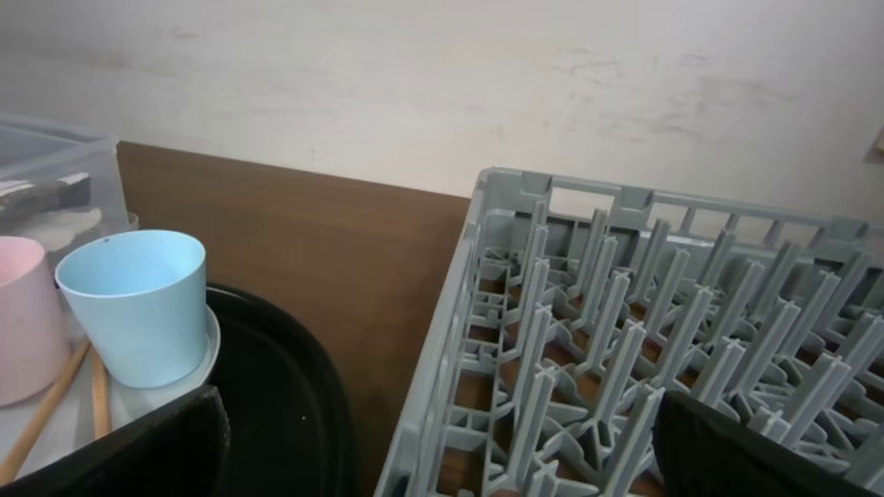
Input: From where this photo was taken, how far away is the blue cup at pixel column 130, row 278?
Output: 29.1 centimetres.
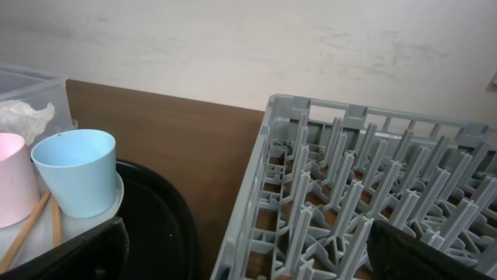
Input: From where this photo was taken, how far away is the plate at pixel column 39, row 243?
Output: 26.4 centimetres.
